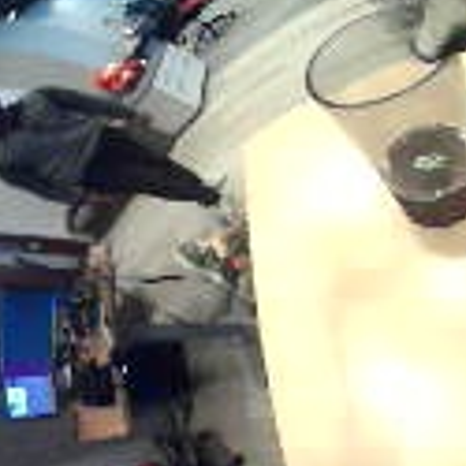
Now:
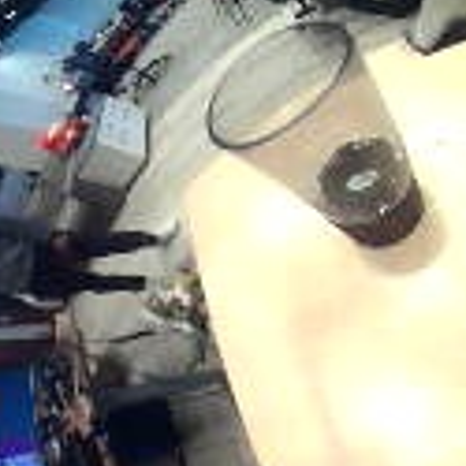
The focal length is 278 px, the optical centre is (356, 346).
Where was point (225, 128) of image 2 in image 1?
[321, 87]
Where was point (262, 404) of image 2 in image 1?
[287, 358]
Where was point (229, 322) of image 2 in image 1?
[269, 275]
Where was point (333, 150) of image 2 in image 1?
[407, 129]
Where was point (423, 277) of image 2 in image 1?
[464, 265]
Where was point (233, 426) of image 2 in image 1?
[245, 381]
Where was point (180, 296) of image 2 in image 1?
[217, 247]
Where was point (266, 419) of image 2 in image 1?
[288, 373]
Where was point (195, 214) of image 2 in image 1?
[250, 168]
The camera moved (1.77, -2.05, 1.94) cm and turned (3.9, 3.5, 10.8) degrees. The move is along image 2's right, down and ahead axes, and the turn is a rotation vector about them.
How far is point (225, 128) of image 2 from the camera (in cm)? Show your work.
In image 1: (321, 87)
Lens distortion: too large to triangulate
Depth by eye ≈ 16.3 cm
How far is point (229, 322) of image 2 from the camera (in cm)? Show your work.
In image 1: (269, 275)
Lens distortion: too large to triangulate
Depth by eye ≈ 48.0 cm
